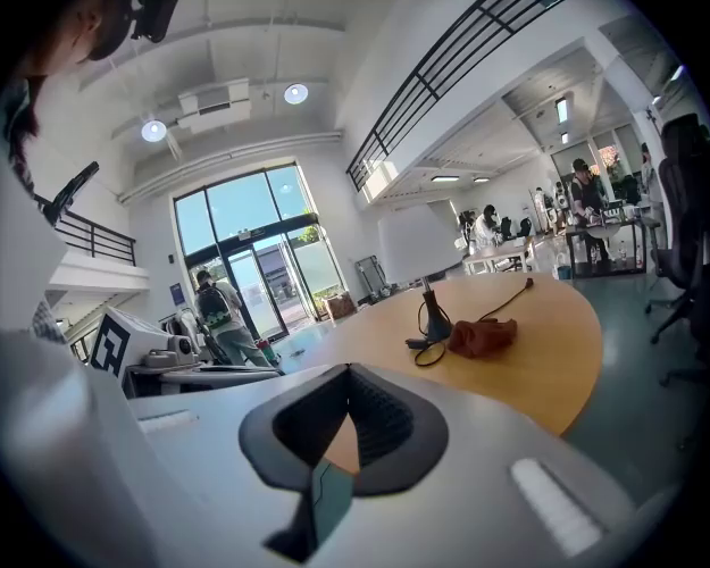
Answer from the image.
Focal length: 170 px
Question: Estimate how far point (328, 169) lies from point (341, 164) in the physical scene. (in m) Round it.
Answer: 0.43

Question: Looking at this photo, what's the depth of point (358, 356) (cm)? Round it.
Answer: 53

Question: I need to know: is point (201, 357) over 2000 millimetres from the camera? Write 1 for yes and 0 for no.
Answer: 1

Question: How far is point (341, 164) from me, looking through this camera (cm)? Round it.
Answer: 407

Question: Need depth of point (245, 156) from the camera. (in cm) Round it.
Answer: 314

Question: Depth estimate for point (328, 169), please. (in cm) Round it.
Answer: 394

